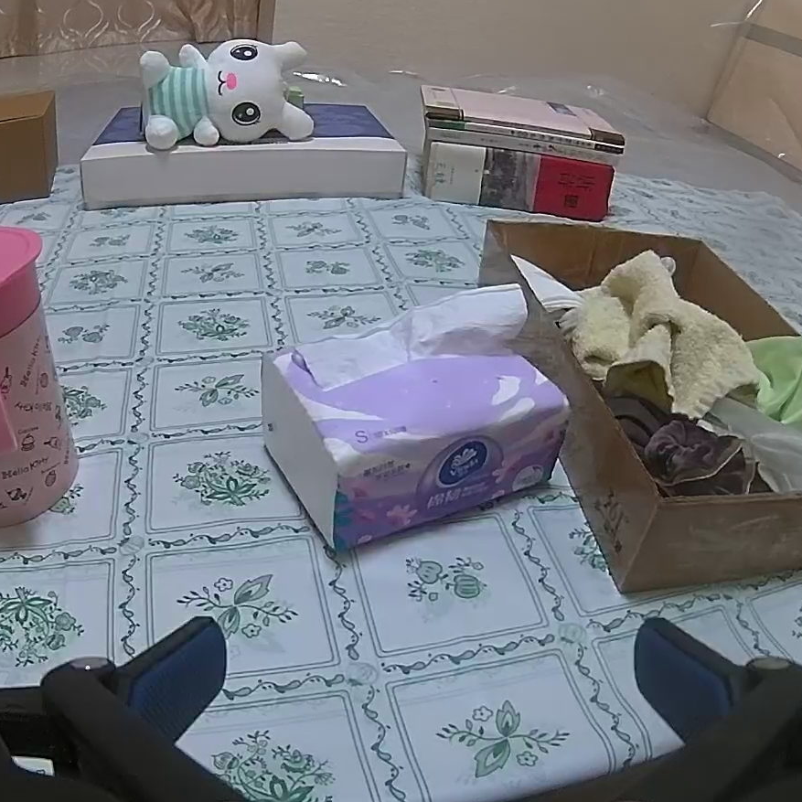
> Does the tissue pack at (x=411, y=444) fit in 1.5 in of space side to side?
nope
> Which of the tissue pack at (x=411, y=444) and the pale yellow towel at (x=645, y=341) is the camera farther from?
pale yellow towel
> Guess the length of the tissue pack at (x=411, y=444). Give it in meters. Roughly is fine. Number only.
0.16
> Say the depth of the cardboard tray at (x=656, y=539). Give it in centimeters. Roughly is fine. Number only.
31
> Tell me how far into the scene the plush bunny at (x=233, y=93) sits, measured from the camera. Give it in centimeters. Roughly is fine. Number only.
62
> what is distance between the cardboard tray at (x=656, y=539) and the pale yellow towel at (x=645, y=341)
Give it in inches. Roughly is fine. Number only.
6
